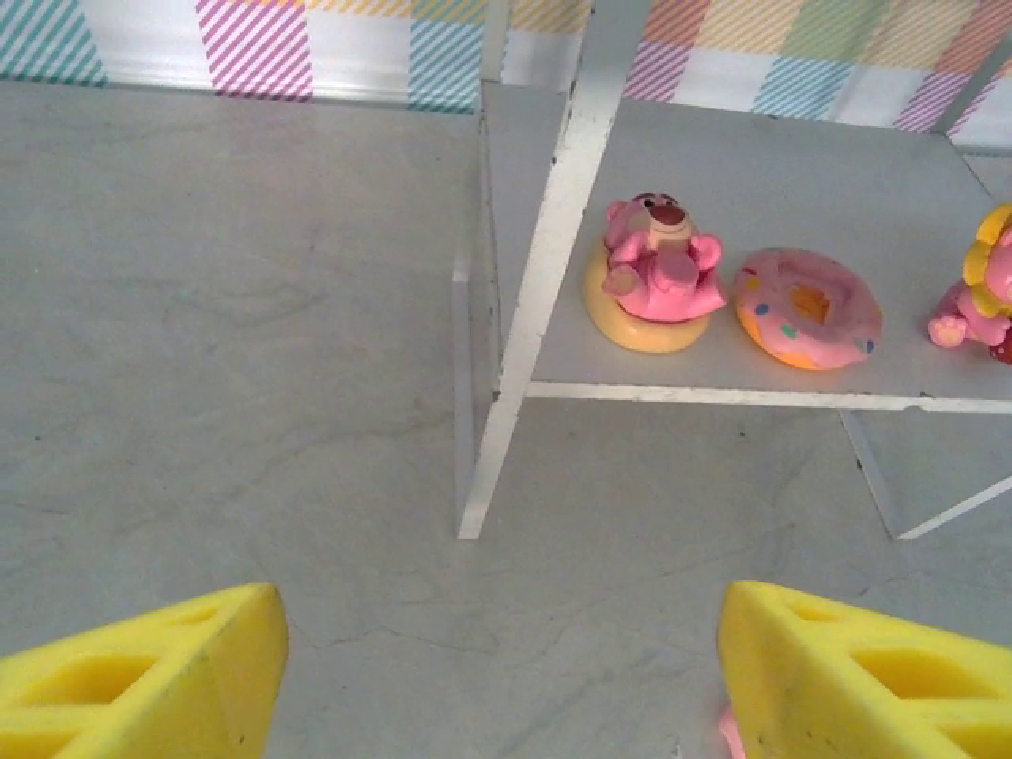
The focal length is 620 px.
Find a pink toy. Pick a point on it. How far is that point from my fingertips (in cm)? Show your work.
Where the fingertips would meet: pixel (502, 616), depth ≈ 9.3 cm
Pink toy: pixel (661, 280), depth ≈ 22.5 cm
Ahead = object depth - fingertip depth = 22.5 - 9.3 = 13.2 cm
Right of the fingertips ≈ 5.9 cm
Down from the fingertips ≈ -7.2 cm
Straight-line distance = √(ahead² + right² + down²) = √(13.2² + 5.9² + (-7.2)²) = 16.2 cm
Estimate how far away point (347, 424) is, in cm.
39.0
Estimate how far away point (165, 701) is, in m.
0.062
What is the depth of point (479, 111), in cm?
32.8
